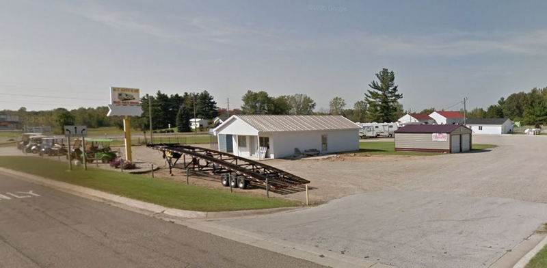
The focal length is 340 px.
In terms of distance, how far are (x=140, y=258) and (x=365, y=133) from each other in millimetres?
60551

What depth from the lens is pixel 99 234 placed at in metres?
8.15

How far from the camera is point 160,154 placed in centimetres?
3659

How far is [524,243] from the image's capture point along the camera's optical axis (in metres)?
7.50

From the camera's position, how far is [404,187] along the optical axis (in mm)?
15844

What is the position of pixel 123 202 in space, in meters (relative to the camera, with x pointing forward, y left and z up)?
(12.09, 5.28, -2.39)

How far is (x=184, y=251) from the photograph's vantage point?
275 inches

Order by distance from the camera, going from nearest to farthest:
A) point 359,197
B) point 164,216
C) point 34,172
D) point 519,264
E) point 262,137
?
1. point 519,264
2. point 164,216
3. point 359,197
4. point 34,172
5. point 262,137

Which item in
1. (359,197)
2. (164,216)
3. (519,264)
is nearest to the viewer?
(519,264)

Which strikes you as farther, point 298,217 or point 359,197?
point 359,197

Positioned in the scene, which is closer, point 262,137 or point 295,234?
point 295,234

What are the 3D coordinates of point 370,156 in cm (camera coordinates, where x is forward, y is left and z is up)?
(3062, -863, -204)

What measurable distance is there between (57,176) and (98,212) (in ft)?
32.9

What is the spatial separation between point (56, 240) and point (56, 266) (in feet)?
5.96

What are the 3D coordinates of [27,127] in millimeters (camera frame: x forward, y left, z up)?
(54438, 38961, 1030)

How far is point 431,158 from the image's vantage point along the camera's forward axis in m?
28.9

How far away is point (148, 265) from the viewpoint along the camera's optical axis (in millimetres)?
6211

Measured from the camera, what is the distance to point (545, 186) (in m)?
15.0

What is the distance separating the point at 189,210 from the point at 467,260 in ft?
24.3

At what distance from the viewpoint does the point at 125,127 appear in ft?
91.6

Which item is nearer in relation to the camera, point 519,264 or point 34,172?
point 519,264

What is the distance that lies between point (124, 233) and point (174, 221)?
1493mm

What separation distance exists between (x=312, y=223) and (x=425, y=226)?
2.91 m
